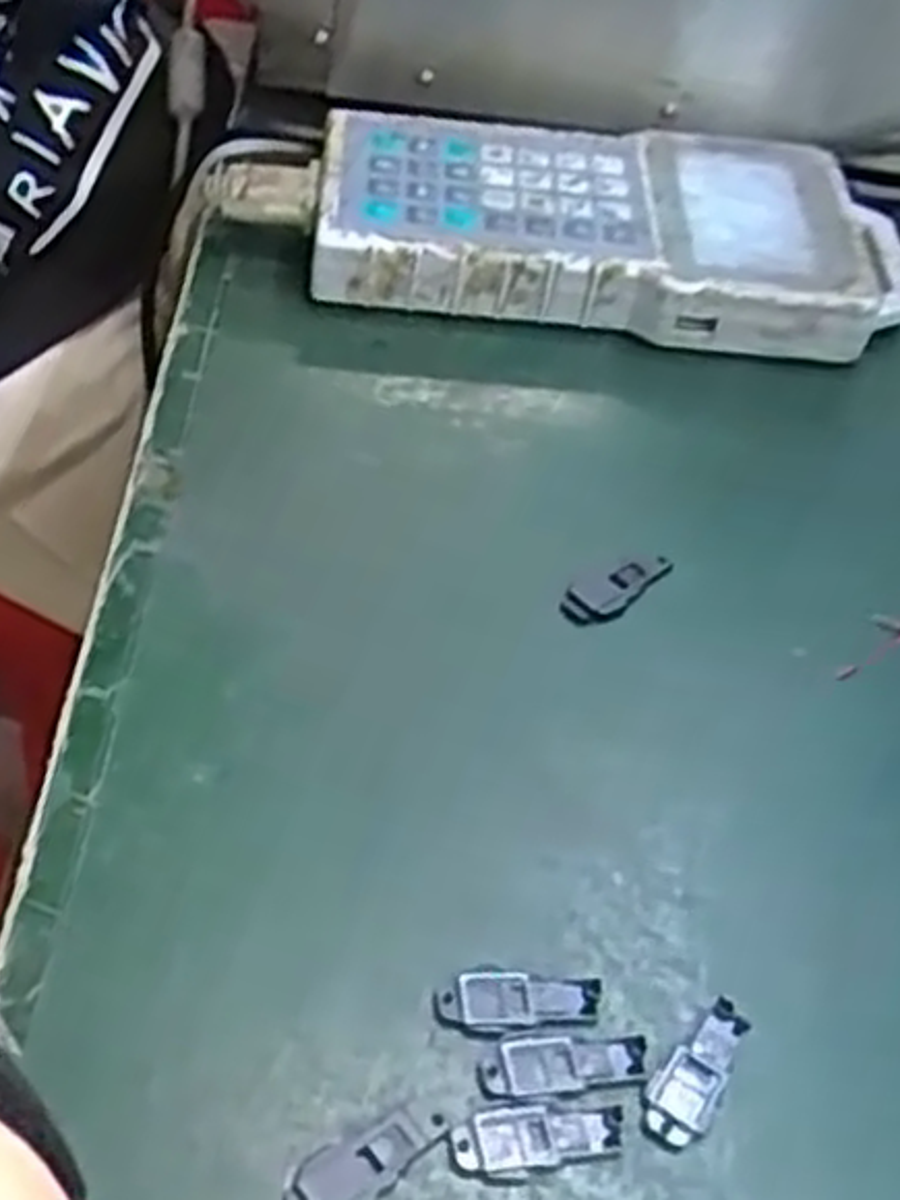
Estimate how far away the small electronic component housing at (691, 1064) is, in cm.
33.7
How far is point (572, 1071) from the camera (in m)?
0.334
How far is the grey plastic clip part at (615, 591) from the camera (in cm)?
44.1
